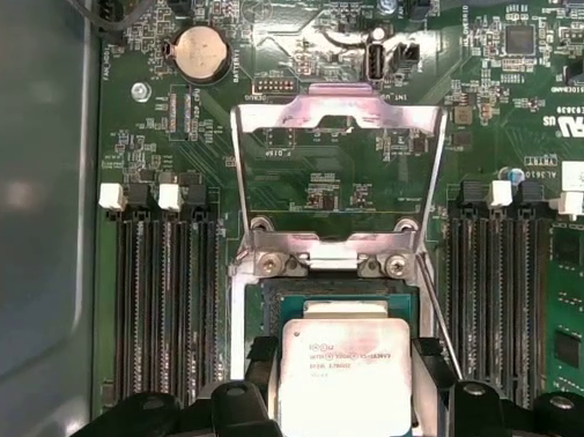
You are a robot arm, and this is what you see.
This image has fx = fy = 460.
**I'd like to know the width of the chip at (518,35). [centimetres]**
Around 1.1cm across.

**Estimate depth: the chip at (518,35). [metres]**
Around 0.176m.

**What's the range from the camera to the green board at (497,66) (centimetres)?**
Around 17.7cm.

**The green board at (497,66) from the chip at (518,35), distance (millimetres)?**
15mm

